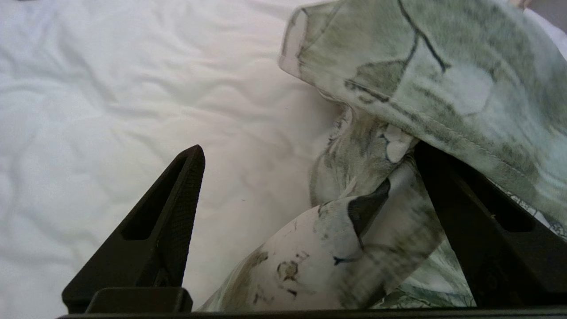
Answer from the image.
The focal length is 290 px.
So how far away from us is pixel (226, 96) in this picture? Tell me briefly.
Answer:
Looks like 32.4 cm.
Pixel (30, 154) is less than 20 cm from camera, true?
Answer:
Nope.
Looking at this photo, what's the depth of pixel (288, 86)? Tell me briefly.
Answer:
I'd say 32.3 cm.
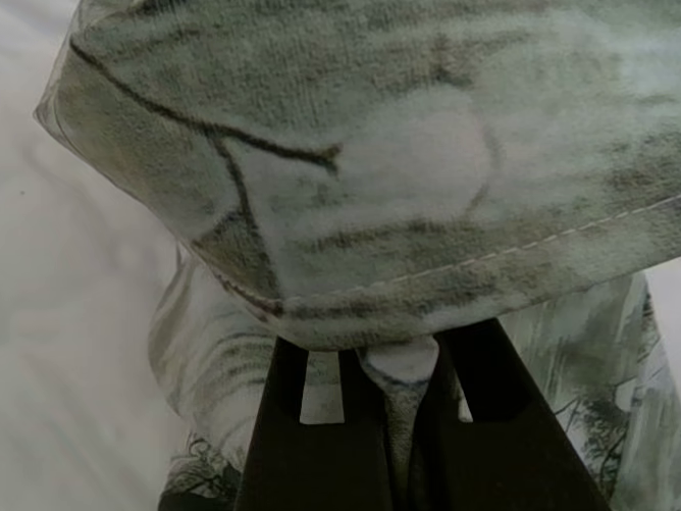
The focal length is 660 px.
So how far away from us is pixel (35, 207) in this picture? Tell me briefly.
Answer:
Looks like 30.3 cm.
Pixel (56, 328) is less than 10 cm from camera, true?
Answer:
Nope.
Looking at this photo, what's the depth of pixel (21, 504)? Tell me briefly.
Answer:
I'd say 26.9 cm.
